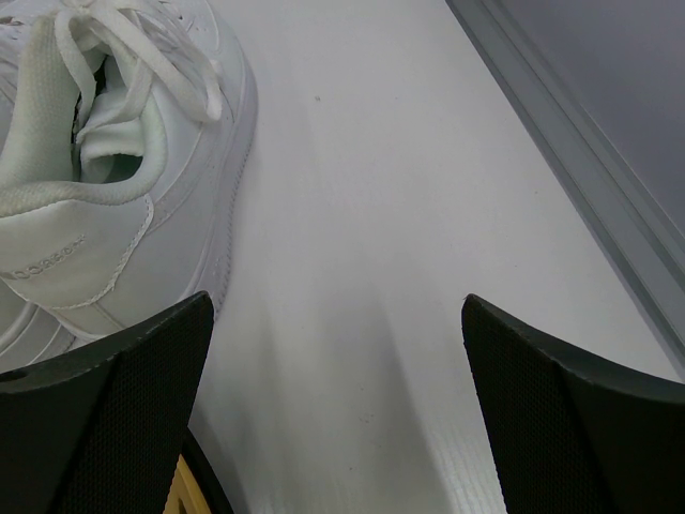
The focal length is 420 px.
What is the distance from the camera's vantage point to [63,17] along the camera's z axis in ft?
0.546

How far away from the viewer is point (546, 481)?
0.091 meters

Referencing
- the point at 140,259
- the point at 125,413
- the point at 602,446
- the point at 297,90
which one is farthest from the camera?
the point at 297,90

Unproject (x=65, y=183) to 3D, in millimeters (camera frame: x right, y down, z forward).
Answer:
(-89, -23, 132)

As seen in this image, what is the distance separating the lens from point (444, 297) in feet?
0.745

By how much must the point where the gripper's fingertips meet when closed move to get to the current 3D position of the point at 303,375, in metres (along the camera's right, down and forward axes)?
(-0.017, 0.040, 0.057)

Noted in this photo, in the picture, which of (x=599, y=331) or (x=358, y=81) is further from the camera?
(x=358, y=81)

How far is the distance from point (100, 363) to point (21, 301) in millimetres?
134

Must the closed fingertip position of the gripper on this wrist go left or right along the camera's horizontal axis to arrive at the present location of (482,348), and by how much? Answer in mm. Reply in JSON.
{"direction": "right", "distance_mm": 47}

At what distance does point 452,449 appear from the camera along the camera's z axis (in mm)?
189

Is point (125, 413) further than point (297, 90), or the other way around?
point (297, 90)

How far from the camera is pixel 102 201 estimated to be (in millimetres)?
138

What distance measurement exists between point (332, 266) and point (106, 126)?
0.129 meters

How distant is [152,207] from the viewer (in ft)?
0.526

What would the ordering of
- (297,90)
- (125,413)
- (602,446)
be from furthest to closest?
1. (297,90)
2. (125,413)
3. (602,446)

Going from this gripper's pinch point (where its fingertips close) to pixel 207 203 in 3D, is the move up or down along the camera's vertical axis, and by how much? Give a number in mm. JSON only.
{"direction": "up", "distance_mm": 44}

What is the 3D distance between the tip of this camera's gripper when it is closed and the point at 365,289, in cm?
8.1

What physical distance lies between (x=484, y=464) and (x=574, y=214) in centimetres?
15.8

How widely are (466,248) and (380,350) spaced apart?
0.080 metres

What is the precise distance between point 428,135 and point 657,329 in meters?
0.179

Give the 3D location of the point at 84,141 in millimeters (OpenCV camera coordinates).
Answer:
(-118, -52, 189)

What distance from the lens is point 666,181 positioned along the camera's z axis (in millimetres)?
309

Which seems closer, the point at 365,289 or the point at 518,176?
the point at 365,289

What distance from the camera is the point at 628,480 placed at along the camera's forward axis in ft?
0.217

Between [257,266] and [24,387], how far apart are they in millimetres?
168

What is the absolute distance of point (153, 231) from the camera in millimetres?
162

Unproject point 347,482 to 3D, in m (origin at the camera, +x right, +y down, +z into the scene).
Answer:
(0.001, 0.099, 0.182)
